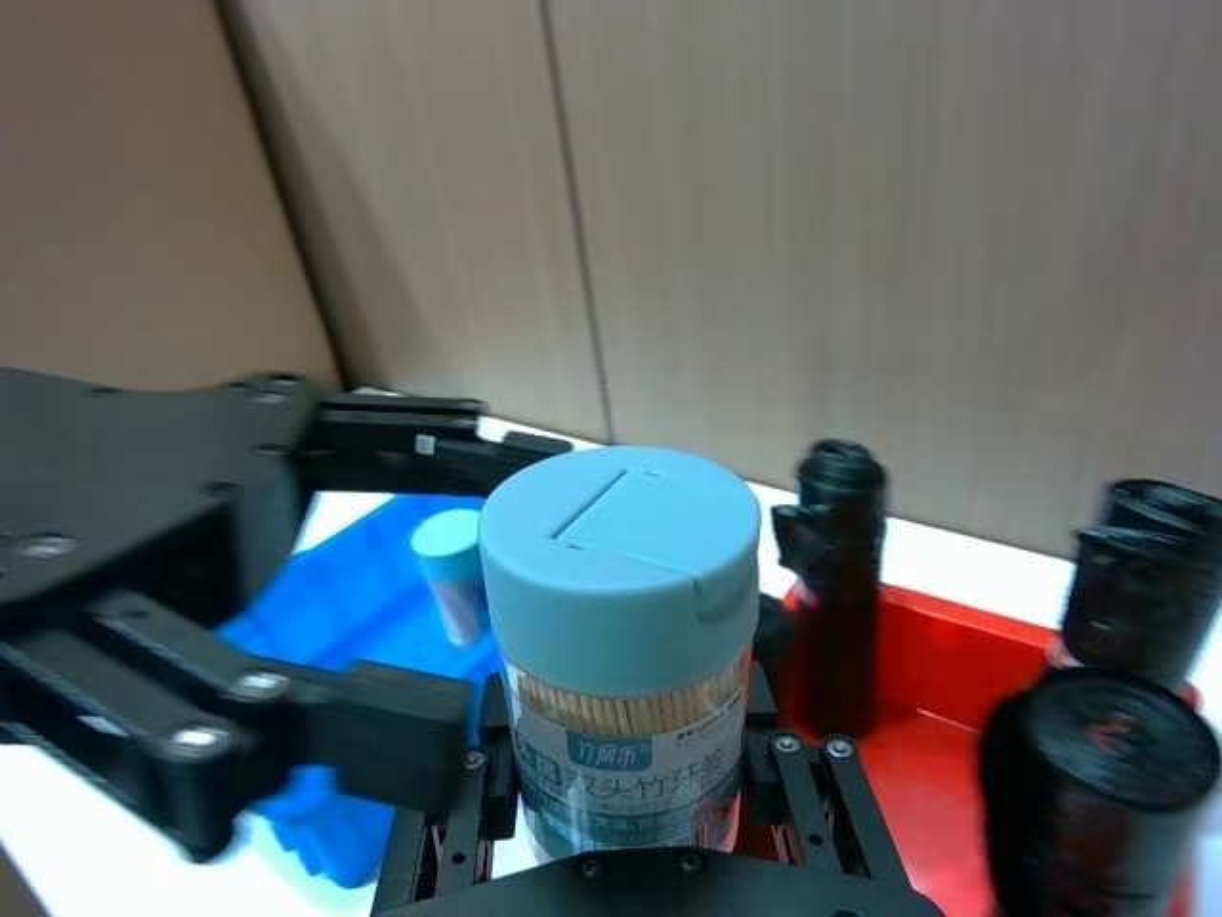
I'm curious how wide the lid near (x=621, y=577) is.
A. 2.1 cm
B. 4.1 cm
B
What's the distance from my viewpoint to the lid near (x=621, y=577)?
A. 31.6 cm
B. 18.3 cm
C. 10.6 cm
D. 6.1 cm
C
